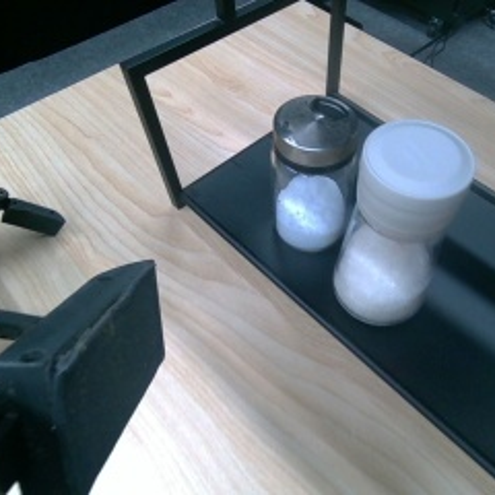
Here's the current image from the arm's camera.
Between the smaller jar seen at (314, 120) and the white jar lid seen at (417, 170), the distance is 3.7 inches.
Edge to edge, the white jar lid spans 2.1 inches.
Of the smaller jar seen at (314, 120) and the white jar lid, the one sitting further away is the smaller jar.
